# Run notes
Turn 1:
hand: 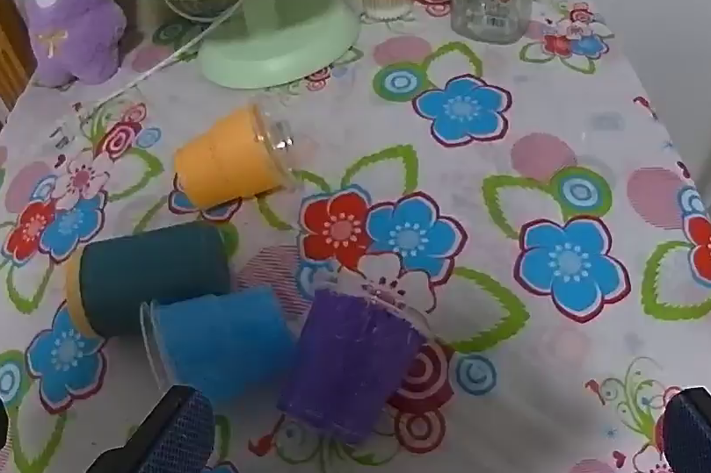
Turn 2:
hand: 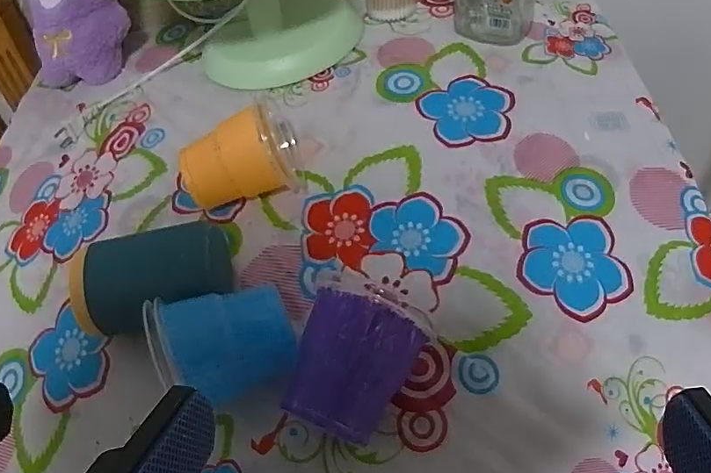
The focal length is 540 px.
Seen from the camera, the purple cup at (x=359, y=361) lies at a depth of 27.2 centimetres.
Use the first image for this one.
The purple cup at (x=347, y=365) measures 6.0 centimetres across.
